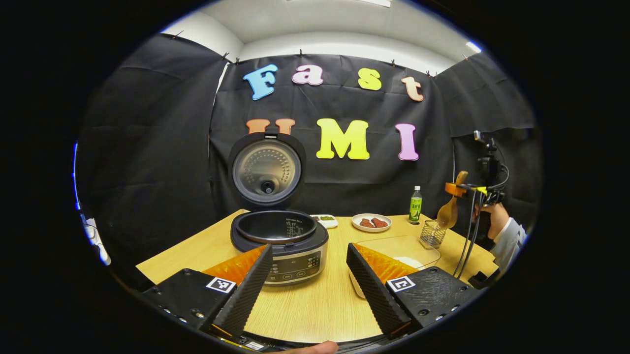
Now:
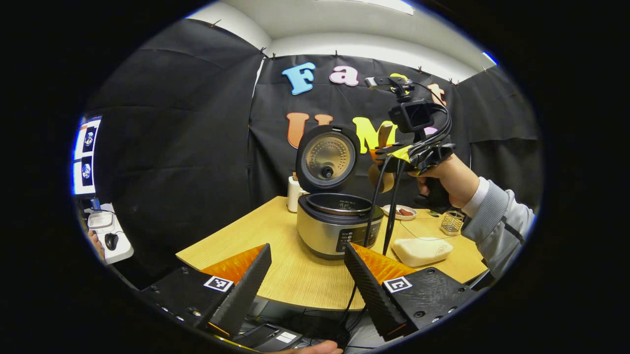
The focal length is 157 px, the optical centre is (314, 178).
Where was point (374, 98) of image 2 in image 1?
[341, 96]
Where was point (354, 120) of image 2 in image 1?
[319, 122]
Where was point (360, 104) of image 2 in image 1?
[325, 104]
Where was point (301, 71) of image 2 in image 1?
[262, 74]
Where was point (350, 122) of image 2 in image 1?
[314, 124]
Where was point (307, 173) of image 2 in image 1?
[244, 190]
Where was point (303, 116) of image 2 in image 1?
[264, 122]
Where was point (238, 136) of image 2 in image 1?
[198, 148]
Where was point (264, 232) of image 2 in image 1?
[211, 251]
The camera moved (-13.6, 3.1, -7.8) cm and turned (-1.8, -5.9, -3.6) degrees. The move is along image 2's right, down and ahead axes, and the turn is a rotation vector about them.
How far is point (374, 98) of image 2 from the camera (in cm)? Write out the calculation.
Same point in image 1: (341, 96)
Lens distortion: too large to triangulate
Depth ≈ 99.4 cm
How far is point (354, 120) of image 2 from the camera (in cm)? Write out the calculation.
Same point in image 1: (319, 122)
Lens distortion: too large to triangulate
Depth ≈ 104.1 cm
